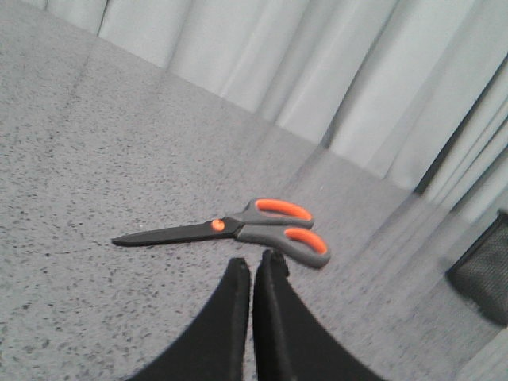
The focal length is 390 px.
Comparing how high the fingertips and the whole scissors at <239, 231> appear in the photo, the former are lower.
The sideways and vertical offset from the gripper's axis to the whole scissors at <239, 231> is 0.009 m to the left and 0.070 m down.
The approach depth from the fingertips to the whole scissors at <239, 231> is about 0.161 m.
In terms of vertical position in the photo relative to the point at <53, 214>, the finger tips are further down.
